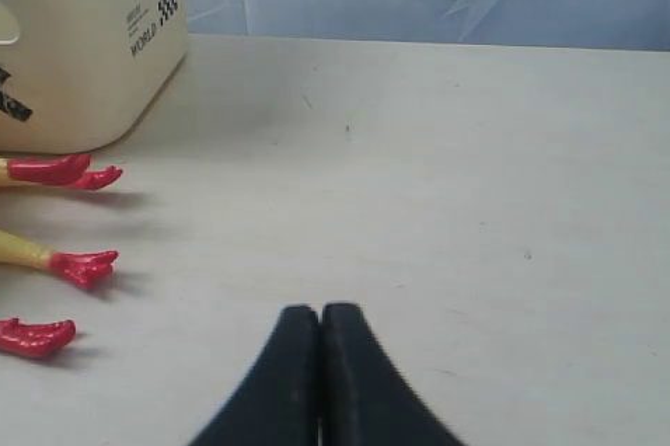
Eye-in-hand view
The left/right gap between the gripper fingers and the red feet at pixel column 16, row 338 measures 14.8 cm left.
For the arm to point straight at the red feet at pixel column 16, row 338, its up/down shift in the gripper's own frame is 12.3 cm down.
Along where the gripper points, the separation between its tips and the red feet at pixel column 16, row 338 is 19.1 cm.
